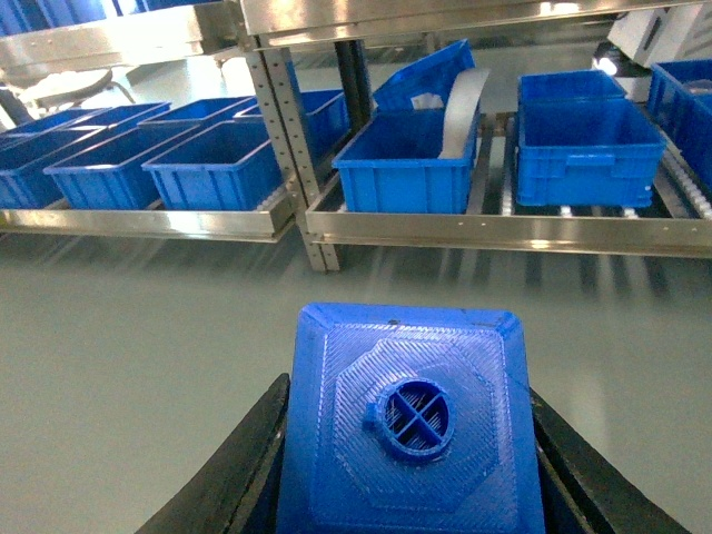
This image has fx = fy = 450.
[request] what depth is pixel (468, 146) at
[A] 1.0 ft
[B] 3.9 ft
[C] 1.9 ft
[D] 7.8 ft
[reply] B
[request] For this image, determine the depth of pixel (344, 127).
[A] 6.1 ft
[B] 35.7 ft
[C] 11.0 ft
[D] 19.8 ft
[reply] A
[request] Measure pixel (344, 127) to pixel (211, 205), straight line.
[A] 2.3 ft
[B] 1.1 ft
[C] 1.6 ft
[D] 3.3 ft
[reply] A
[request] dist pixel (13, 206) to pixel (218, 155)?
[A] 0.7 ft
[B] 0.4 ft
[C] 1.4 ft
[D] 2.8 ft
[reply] D
